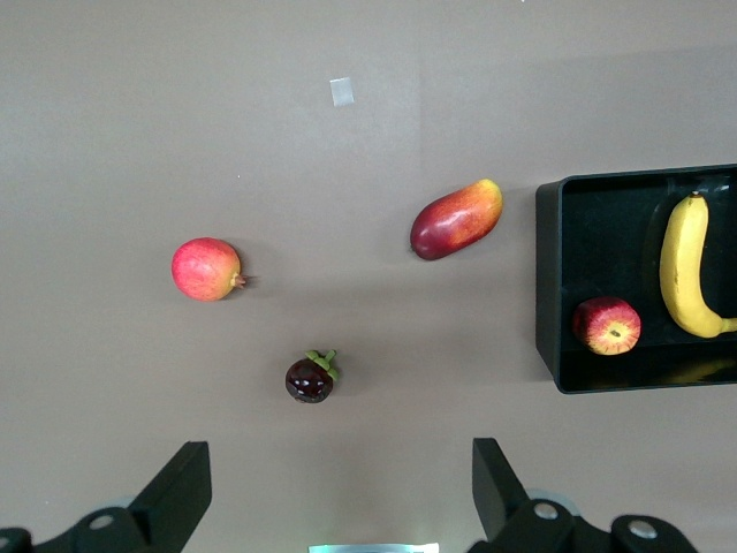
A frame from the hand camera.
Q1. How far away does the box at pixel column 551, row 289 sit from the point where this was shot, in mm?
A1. Around 501 millimeters.

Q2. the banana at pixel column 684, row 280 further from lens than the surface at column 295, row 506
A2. No.

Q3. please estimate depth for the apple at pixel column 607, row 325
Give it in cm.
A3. Around 51.9 centimeters.

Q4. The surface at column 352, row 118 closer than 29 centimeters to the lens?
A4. No.

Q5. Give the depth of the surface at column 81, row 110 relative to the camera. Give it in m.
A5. Around 0.538 meters.

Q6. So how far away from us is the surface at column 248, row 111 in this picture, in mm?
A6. Around 533 millimeters.

